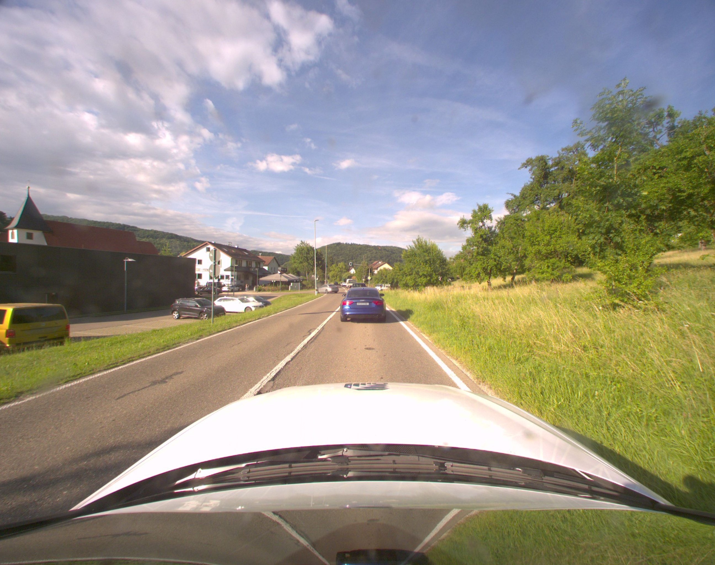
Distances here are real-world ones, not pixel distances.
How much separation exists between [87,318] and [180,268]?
11.8 meters

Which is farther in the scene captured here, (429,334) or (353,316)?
(353,316)

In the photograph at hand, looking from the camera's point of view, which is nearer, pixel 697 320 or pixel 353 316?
pixel 697 320

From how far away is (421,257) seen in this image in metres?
29.0

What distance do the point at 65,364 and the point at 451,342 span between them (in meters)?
8.41

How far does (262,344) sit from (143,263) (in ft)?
96.7

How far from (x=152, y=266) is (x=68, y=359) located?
27.5 meters

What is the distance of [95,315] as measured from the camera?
71.8 feet

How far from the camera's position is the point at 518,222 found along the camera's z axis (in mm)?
32199

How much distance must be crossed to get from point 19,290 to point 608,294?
34088mm

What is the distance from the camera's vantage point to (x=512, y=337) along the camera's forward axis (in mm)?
6685

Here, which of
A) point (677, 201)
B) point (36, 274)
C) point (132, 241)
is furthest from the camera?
point (132, 241)

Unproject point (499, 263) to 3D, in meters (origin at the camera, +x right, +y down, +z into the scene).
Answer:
(12.54, -1.53, 24.40)

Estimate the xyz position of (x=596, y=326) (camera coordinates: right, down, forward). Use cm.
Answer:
(472, 91, 540)

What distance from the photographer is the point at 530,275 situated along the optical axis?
22539mm

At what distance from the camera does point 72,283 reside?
883 inches

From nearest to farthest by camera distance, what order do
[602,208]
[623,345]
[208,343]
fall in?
[623,345] → [208,343] → [602,208]

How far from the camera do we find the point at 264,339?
737cm

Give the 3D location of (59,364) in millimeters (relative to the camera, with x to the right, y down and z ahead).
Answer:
(-7015, 1904, 6203)

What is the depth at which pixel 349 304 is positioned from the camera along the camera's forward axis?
9.80m

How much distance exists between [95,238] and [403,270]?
250ft

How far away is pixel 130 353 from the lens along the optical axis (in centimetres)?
595

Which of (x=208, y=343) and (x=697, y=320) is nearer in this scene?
(x=697, y=320)
